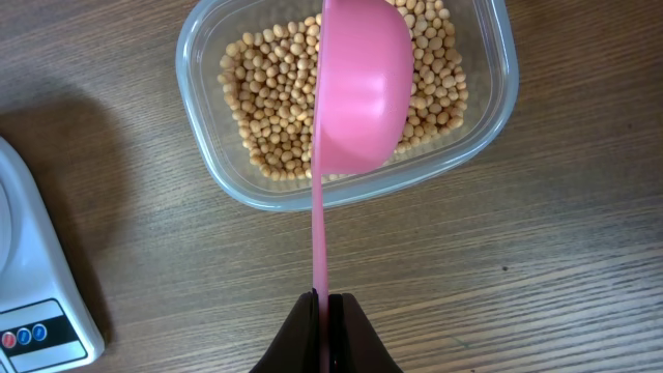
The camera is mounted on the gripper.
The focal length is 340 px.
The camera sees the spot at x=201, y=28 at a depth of 17 centimetres.
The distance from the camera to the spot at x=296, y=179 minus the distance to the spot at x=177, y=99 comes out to -4 centimetres.
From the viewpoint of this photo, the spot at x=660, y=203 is 23 centimetres away.
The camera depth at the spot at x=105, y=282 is 27 centimetres.
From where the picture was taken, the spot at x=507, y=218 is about 23 centimetres away.
